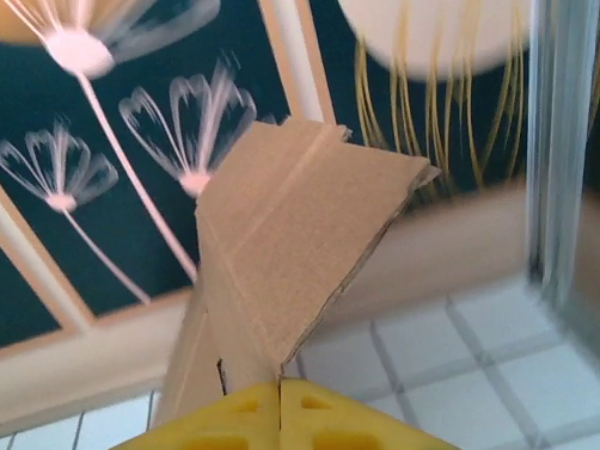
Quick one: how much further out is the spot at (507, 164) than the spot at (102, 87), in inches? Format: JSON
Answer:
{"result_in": 5.2}
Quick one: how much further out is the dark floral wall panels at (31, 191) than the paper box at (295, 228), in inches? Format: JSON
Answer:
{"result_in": 13.5}
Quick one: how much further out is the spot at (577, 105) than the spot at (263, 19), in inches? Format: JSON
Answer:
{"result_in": 2.6}
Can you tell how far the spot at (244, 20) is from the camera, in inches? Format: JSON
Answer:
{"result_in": 17.0}
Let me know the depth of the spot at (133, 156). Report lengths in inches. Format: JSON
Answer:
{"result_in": 18.8}
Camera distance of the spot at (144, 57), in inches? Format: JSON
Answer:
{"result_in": 17.0}
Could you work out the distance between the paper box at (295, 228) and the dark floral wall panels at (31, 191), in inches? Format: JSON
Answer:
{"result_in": 17.5}
